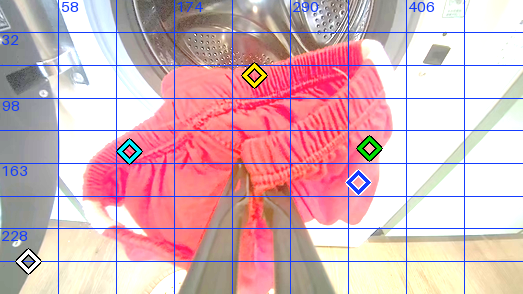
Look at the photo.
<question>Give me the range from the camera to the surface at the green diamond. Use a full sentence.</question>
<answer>In camera coordinates, the surface at the green diamond has a depth of 3.7 in.</answer>
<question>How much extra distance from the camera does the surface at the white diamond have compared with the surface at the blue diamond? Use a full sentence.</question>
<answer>The additional distance from the camera to the surface at the white diamond, beyond the surface at the blue diamond, is 5.1 in.</answer>
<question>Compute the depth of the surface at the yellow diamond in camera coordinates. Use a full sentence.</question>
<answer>From where the picture was taken, the surface at the yellow diamond is about 4.0 in away.</answer>
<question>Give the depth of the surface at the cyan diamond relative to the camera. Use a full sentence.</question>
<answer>The camera's distance to the surface at the cyan diamond comes out to 4.3 in.</answer>
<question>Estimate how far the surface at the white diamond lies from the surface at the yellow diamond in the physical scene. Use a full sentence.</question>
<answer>The segment joining the surface at the yellow diamond and the surface at the white diamond has a length of 12.9 in.</answer>
